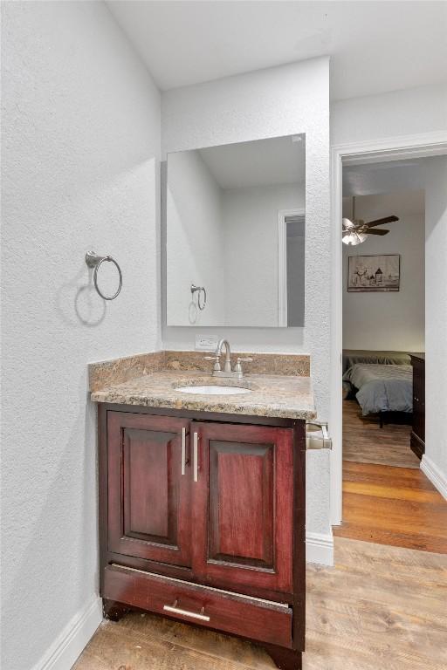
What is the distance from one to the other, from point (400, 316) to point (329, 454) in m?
5.00

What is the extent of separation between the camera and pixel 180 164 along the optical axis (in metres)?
2.01

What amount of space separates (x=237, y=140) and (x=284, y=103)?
0.28 m

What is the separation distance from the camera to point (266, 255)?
6.29ft

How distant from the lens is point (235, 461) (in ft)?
4.09

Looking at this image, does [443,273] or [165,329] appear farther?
[443,273]

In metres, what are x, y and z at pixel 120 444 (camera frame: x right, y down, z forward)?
(-0.39, 0.41, 1.39)

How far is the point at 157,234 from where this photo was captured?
6.59ft

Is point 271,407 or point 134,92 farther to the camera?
point 134,92

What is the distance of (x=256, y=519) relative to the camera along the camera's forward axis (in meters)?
1.23

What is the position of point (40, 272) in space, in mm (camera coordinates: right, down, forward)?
(-578, -197, 1161)

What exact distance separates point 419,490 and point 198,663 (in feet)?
6.35

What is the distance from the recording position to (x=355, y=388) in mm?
4945

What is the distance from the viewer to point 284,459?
119cm

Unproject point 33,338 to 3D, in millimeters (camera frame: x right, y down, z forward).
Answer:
(-587, 9, 1136)

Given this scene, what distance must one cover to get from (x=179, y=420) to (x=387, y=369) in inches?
161

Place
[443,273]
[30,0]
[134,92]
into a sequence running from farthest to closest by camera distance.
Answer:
[443,273] > [134,92] > [30,0]

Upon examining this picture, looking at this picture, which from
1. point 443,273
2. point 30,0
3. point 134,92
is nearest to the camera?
point 30,0

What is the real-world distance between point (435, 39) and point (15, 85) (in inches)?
70.9

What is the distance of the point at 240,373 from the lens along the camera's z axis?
1818 millimetres

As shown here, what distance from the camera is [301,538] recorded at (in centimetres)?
119

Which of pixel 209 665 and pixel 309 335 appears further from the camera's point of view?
pixel 309 335

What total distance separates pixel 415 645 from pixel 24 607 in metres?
1.36
